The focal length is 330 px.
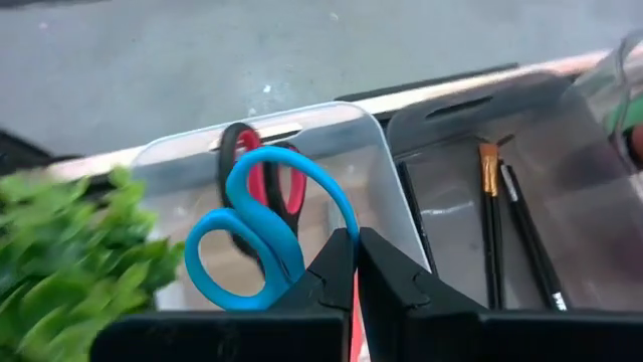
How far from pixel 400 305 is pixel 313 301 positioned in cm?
1.6

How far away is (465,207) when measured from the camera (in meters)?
0.259

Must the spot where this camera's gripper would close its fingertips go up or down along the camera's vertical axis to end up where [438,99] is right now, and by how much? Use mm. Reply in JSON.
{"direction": "up", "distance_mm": 72}

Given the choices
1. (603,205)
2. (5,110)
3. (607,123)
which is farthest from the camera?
(5,110)

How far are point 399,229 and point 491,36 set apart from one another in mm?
1498

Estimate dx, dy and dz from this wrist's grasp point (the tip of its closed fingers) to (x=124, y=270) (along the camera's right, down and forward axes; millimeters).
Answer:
(-90, 15, 19)

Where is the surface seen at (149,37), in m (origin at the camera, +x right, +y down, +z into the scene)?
(-0.655, -0.548, 1.205)

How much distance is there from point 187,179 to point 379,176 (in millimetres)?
135

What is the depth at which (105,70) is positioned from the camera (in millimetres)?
1152

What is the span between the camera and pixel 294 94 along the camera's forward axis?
3.963 feet

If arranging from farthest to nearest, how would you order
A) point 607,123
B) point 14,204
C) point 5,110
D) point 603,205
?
1. point 5,110
2. point 603,205
3. point 607,123
4. point 14,204

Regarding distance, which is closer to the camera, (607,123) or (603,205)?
(607,123)

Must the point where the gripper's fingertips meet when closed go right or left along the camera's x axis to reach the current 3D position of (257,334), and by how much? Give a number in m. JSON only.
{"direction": "left", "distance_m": 0.017}

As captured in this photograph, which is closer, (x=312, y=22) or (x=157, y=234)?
(x=157, y=234)

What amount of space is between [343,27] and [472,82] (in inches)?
45.66

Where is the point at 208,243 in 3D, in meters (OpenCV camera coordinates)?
(-0.080, 0.041, 0.225)

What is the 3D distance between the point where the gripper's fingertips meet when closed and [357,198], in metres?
0.141

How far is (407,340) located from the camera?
58 millimetres

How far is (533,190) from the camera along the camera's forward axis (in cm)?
26.9

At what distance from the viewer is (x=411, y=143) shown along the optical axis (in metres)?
0.253

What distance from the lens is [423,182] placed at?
10.19 inches

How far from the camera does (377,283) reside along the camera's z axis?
7.5cm

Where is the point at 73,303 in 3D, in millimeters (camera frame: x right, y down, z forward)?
(-84, 40, 108)

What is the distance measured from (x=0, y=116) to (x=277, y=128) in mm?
1383

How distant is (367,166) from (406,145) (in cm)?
3.5

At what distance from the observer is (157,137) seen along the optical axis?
1.109 m
